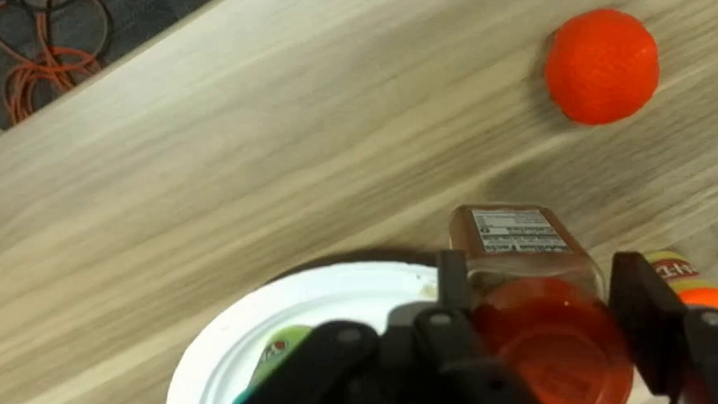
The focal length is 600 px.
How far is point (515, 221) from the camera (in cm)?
21.6
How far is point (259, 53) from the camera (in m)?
0.26
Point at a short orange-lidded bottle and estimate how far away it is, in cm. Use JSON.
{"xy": [544, 323], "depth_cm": 14.7}
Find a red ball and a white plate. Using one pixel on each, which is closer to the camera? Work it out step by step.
Red ball: at (603, 60), depth ≈ 22.8 cm
White plate: at (347, 290), depth ≈ 28.7 cm
Compare the depths: 22.8 < 28.7
Answer: red ball
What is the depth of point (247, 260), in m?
0.30
